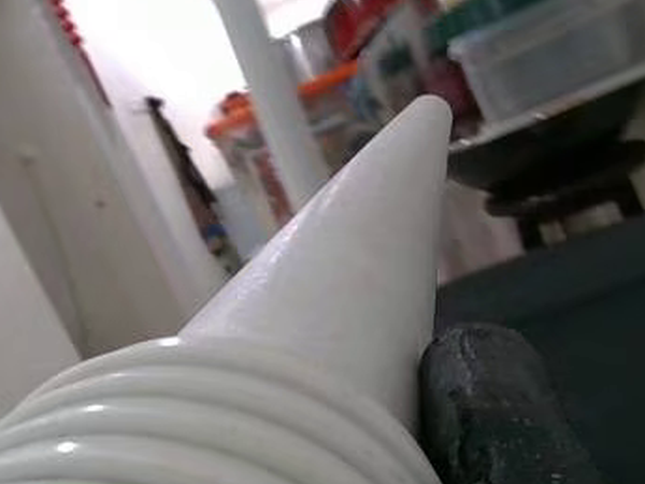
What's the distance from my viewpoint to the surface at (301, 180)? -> Roughly 53.8 centimetres from the viewpoint.
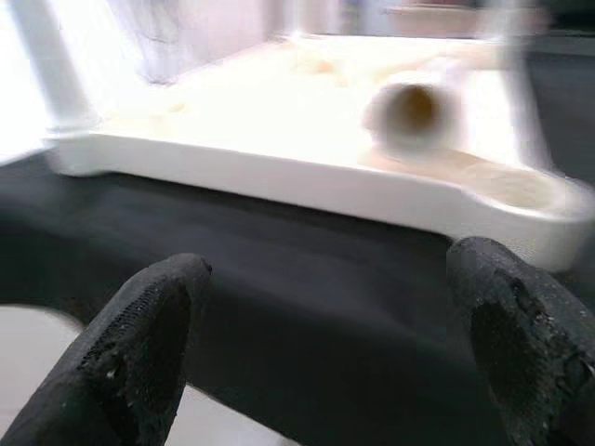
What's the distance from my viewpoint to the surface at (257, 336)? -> Roughly 21.3 centimetres from the viewpoint.
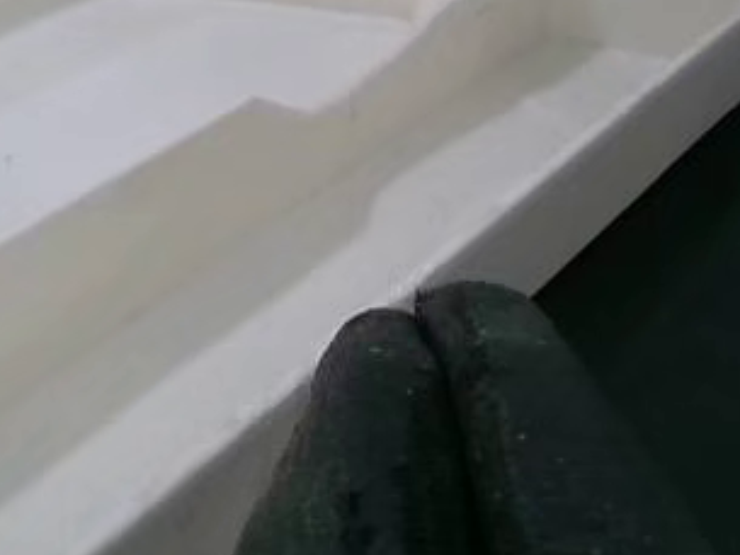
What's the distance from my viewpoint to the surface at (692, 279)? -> Roughly 18.6 centimetres from the viewpoint.
